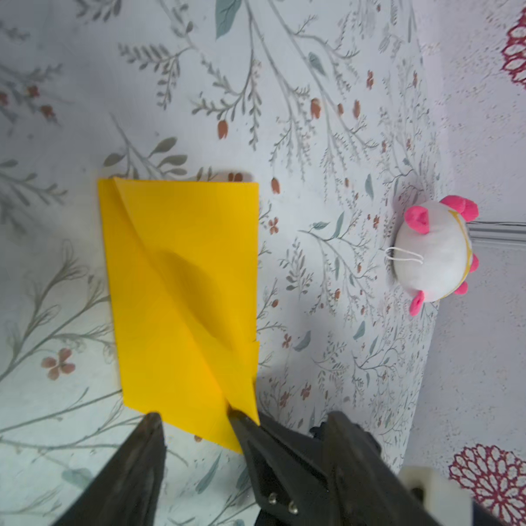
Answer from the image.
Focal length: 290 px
**Question:** Is the statement 'the plush toy is to the left of the gripper, as the camera sees it' true or false?
[A] false [B] true
**Answer:** A

**Question:** Would pulling the plush toy to the right bring it closer to the centre of the photo?
[A] yes [B] no
**Answer:** B

